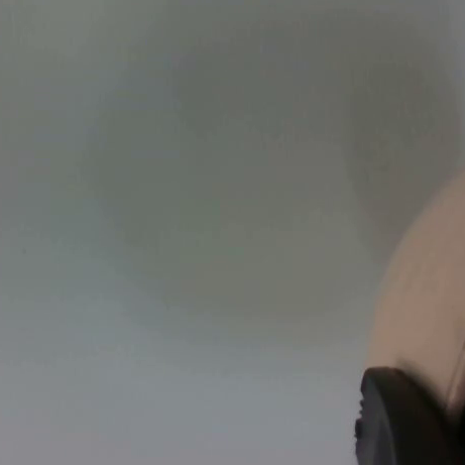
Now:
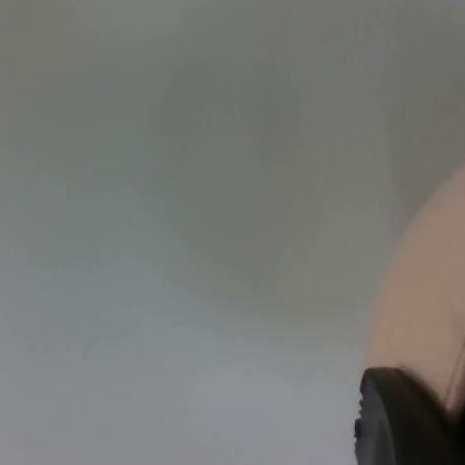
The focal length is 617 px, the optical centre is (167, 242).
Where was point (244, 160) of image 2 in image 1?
[130, 169]
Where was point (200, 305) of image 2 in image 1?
[113, 320]
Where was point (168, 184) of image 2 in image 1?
[58, 205]
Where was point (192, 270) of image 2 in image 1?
[99, 287]
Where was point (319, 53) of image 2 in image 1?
[183, 51]
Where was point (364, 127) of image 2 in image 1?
[242, 116]
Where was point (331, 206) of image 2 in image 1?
[225, 199]
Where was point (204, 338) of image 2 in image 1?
[124, 352]
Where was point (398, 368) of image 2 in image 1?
on the gripper
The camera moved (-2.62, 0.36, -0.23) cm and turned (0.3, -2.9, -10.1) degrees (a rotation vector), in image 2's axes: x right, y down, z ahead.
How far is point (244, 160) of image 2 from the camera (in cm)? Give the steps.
Same point in image 1: (130, 169)
Lens distortion: small
With the camera's turn undone = (130, 169) rotated by (-0.3, 2.9, 10.1) degrees = (174, 170)
Parallax in x = 174 - 244 = -70 px
Pixels from centre = 174 - 167 = 7 px
Depth = (focal length * move right - pixels from centre * move ahead) / parallax = (617 * (-2.62) - 7 * (-0.23)) / (-70) = (-1616.54 - (-1.61)) / (-70) = -1614.93 / (-70) = 23.1 cm
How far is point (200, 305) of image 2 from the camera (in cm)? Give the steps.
Same point in image 1: (113, 320)
Lens distortion: small
With the camera's turn undone = (113, 320) rotated by (-0.3, 2.9, 10.1) degrees = (131, 315)
Parallax in x = 131 - 200 = -69 px
Pixels from centre = 131 - 167 = -36 px
Depth = (focal length * move right - pixels from centre * move ahead) / parallax = (617 * (-2.62) - (-36) * (-0.23)) / (-69) = (-1616.54 - 8.28) / (-69) = -1624.82 / (-69) = 23.5 cm
